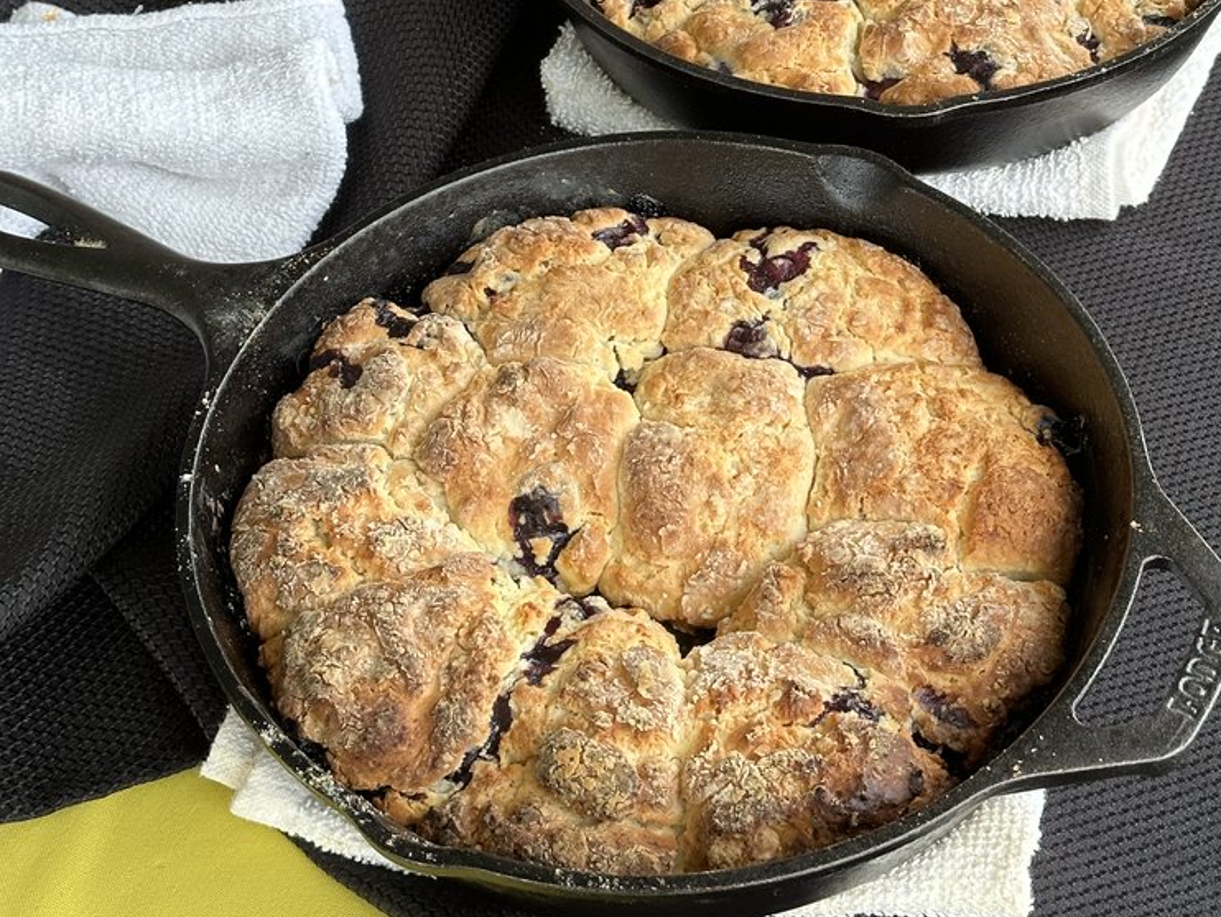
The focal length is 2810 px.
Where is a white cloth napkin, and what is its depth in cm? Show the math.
Position in the image: (912, 889)
Opposite edges: (201, 776), (1030, 883)
Size in the image = sqrt((1030 - 201)^2 + (883 - 776)^2) = 836 px
Physical size ≈ 24.0 cm
Depth = focal length * physical size / size in the image = 2810 * 24.0 / 836 = 80.7 cm
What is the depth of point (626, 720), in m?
0.781
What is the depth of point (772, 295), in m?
0.881
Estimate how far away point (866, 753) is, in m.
0.774
